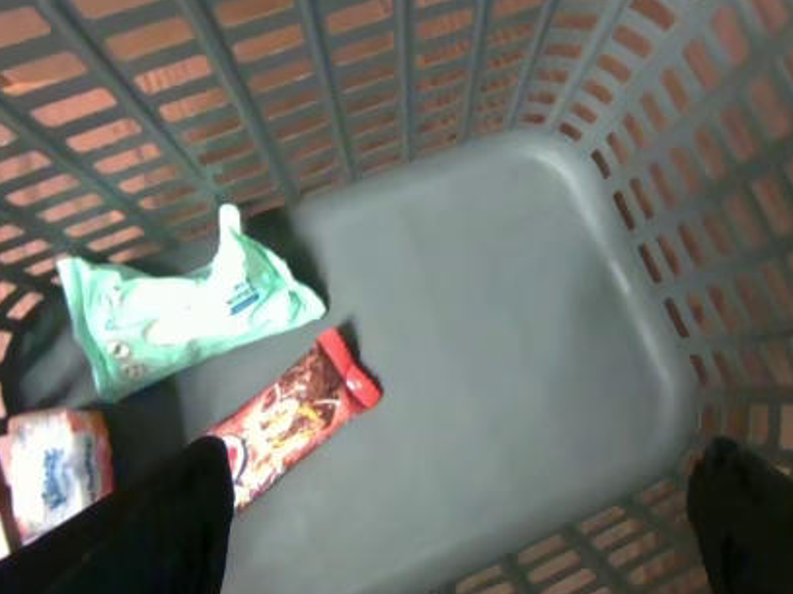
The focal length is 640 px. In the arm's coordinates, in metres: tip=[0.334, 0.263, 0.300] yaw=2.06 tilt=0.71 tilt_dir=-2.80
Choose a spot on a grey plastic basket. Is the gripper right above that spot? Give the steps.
Grey plastic basket: pixel (768, 191)
Going straight down, the gripper lands at: (399, 423)
Offset right in the picture: about 0.149 m
Offset up in the picture: about 0.100 m
Picture right, in the arm's axes = (cos(yaw), sin(yaw)) = (cos(2.06), sin(2.06)) = (-0.470, 0.883)
Picture up, in the arm's axes = (-sin(yaw), cos(yaw)) = (-0.883, -0.470)
Move = offset right * picture right + offset up * picture up = 0.149 * (-0.470, 0.883) + 0.100 * (-0.883, -0.470) = (-0.158, 0.085) m
Target = tip + move = (0.334, 0.263) + (-0.158, 0.085) = (0.176, 0.348) m
Distance to move = sqrt((-0.158)^2 + 0.085^2) = 0.179 m
Lined up (within 0.02 m)? 0.179 >= 0.02, so no
